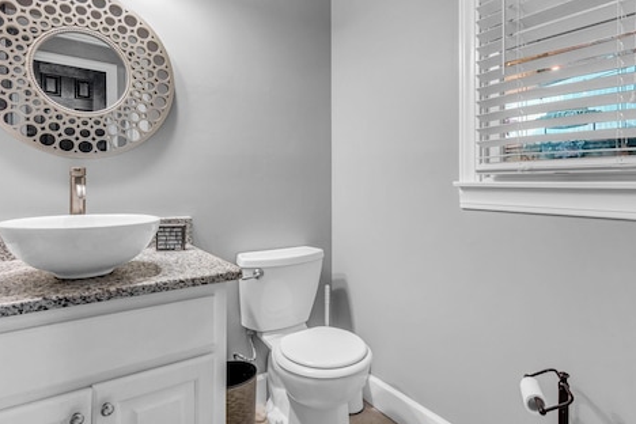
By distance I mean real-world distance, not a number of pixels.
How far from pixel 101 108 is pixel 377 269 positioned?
1.43 meters

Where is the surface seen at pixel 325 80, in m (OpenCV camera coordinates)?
(0.04, -0.75, 2.16)

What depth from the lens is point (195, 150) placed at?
1.77 metres

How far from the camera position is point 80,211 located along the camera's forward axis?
56.2 inches

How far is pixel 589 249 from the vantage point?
47.6 inches

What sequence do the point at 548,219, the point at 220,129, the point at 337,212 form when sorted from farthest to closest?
the point at 337,212 > the point at 220,129 > the point at 548,219

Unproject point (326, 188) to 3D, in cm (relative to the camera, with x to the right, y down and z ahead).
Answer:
(5, -14, 222)

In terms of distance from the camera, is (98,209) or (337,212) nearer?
(98,209)

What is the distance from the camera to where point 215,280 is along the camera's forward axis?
120cm

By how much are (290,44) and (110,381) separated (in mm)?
1688

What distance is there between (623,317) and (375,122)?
1222mm

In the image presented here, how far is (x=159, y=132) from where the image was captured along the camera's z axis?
66.0 inches

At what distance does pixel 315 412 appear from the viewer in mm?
1588

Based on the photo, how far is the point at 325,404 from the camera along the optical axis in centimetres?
148

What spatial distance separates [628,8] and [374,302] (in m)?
1.52

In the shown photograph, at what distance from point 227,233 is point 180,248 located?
329 mm

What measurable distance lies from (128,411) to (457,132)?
145cm

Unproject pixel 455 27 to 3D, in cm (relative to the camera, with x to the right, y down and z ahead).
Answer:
(56, -74, 151)

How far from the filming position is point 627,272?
1.14 metres

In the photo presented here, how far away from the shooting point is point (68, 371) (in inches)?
40.1

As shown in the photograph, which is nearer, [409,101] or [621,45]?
[621,45]

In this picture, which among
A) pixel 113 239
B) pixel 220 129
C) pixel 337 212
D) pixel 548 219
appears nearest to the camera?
pixel 113 239

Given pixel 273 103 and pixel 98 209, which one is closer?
pixel 98 209
